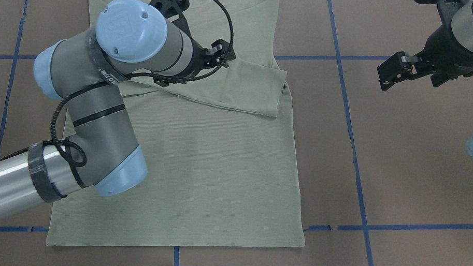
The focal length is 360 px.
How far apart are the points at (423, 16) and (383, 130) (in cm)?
35.1
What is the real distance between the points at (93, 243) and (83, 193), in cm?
10.6
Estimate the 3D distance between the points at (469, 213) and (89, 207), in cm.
81.1
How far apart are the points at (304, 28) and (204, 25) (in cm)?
25.8
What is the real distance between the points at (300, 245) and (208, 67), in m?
0.42
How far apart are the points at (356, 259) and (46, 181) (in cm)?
63.2
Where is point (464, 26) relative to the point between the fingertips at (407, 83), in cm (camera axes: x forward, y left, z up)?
-18.2, 3.9, 6.3
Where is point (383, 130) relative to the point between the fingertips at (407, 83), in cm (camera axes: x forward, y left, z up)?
19.7, -6.4, -9.8
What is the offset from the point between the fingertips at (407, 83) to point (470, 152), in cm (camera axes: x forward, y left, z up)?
-21.6, 5.8, -9.1
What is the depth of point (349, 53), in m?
0.90
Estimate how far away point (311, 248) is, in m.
0.74
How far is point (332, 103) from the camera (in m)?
0.86
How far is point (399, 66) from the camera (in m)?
0.55
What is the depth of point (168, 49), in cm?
47.4
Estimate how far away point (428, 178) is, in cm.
80.1
